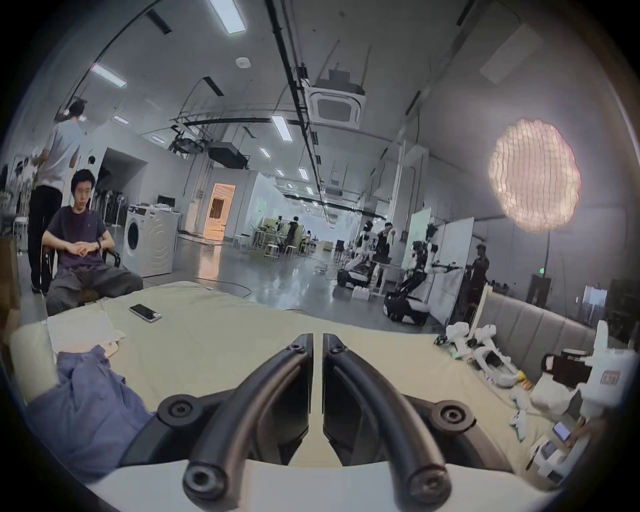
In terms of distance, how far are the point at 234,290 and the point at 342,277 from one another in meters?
2.37

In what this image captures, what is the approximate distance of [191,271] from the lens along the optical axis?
2562 mm

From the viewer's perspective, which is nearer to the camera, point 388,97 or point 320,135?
point 388,97

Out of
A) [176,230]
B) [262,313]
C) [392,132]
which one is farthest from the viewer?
[392,132]

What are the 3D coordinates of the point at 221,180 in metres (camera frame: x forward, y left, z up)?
(6.271, 3.815, 2.938)

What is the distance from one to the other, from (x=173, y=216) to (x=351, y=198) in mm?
6176

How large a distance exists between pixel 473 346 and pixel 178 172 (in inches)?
333.37

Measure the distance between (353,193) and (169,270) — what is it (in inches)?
257.81

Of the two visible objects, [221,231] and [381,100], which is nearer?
[381,100]

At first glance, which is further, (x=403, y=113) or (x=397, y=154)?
(x=397, y=154)

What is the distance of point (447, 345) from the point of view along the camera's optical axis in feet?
2.82

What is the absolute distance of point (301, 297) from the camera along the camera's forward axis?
2.86 m

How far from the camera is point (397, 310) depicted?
2.48 metres

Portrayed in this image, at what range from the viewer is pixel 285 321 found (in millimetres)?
870

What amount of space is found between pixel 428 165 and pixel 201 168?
27.450 feet

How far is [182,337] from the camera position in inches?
19.28

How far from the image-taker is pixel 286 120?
3.51 m

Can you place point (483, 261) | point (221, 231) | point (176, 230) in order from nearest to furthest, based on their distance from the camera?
point (176, 230) → point (483, 261) → point (221, 231)

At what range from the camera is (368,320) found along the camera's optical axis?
240.9 cm

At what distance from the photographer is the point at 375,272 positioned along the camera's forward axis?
4.23m

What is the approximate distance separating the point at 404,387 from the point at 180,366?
2.299ft

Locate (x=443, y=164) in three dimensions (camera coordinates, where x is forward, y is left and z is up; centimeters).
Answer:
(549.0, -454.9, 341.3)

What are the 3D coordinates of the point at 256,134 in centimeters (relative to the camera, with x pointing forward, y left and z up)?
(575.3, 233.4, 447.2)
